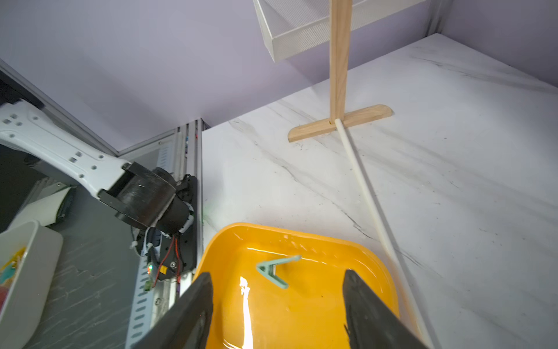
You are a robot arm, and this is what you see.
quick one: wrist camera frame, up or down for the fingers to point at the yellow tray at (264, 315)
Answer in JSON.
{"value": "down"}
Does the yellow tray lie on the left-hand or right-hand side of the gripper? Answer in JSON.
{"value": "left"}
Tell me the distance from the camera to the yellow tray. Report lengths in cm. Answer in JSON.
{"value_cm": 27.8}
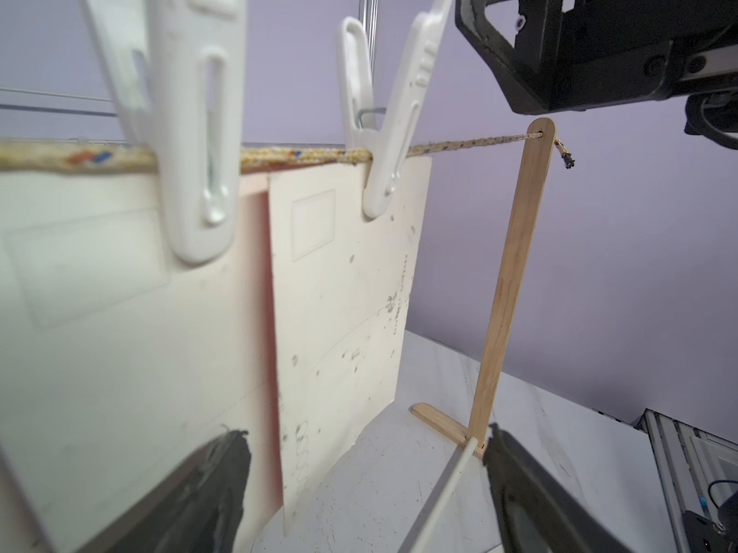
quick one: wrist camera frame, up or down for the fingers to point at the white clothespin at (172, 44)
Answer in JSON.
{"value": "up"}
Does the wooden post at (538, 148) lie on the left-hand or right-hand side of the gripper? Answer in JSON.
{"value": "right"}
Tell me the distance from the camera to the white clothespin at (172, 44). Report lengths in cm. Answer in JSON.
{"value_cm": 4.8}
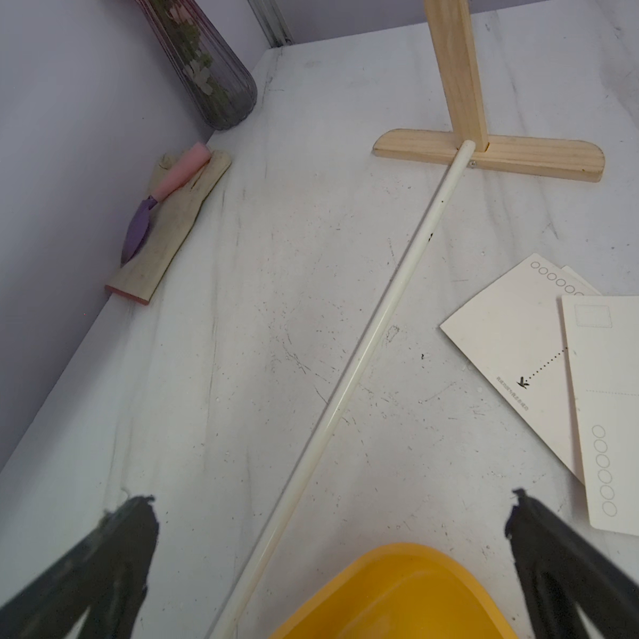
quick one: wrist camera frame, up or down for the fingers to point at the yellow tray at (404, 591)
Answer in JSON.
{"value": "down"}
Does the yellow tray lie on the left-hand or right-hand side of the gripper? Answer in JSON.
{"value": "right"}
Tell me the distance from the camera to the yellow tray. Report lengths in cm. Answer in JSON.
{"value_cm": 23.1}
